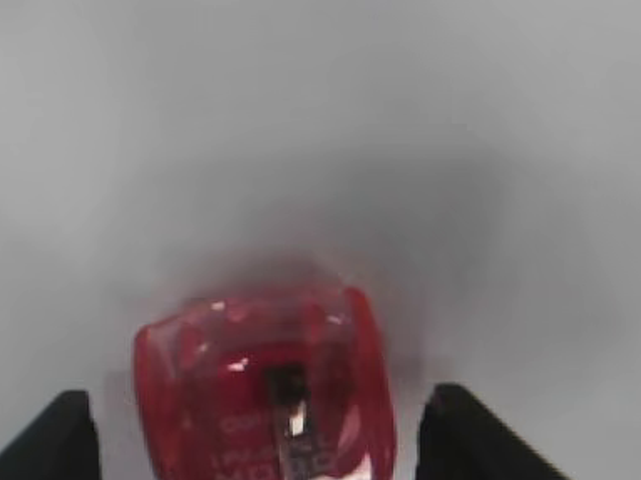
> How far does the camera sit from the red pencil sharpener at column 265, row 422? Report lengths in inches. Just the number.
4.7
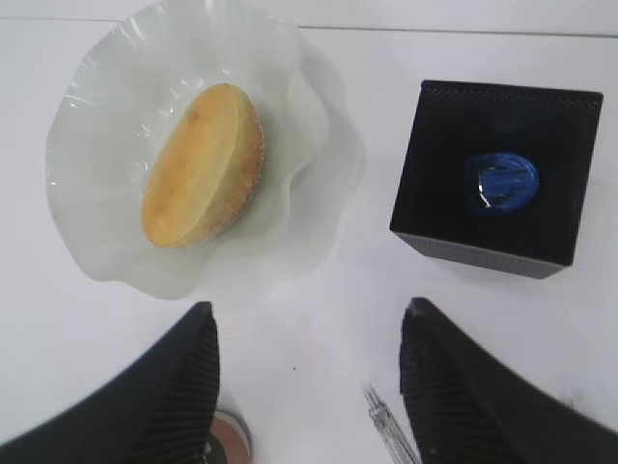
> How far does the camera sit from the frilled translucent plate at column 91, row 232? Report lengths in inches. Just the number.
13.4
